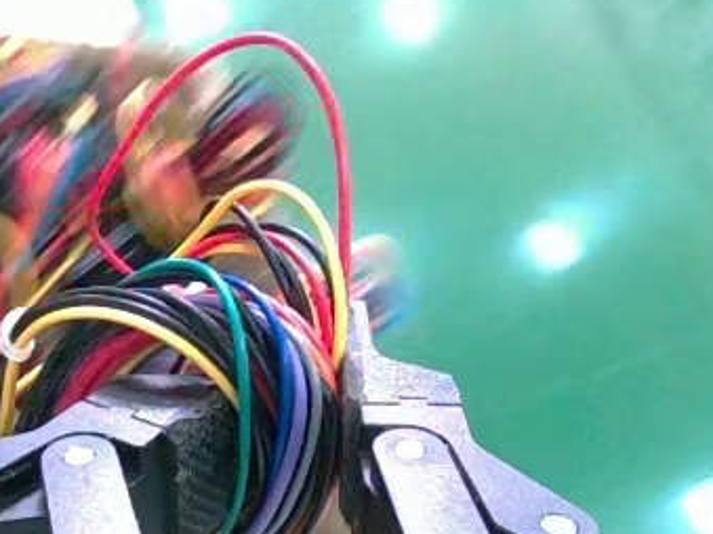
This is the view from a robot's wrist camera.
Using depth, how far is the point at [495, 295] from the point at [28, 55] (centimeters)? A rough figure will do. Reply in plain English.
Between the point at [495, 295] and the point at [28, 55], the distance is 152 centimeters.
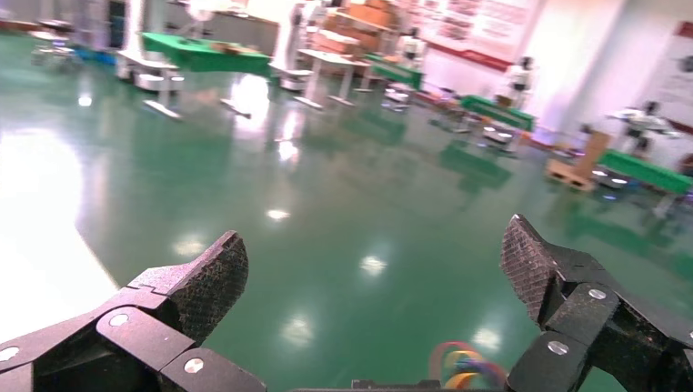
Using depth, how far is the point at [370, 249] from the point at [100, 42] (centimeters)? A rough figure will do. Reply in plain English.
Between the point at [370, 249] and the point at [100, 42], the distance is 273 centimeters.
